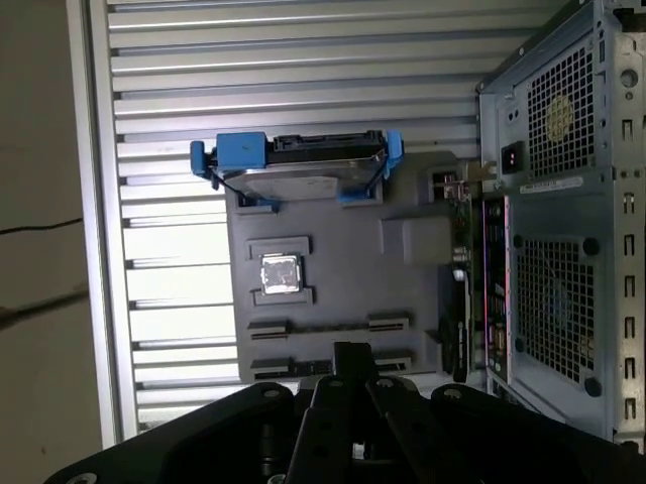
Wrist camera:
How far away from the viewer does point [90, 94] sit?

36.8 cm.

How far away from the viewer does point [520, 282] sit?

30.7 cm.

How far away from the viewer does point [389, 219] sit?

36.5 cm.

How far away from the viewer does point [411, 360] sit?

37.4 cm.

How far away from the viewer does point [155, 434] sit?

8.8 cm.

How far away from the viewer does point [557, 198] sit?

25.4 cm.

